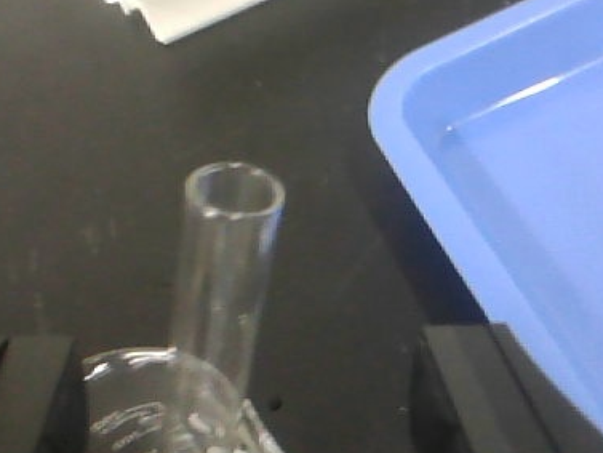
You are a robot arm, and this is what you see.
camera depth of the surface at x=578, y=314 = 0.280 meters.
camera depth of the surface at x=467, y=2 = 0.387 meters.
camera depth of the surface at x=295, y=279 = 0.317 meters.
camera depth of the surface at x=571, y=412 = 0.094 meters.
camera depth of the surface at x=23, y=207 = 0.386 meters.
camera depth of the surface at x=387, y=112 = 0.316 meters.
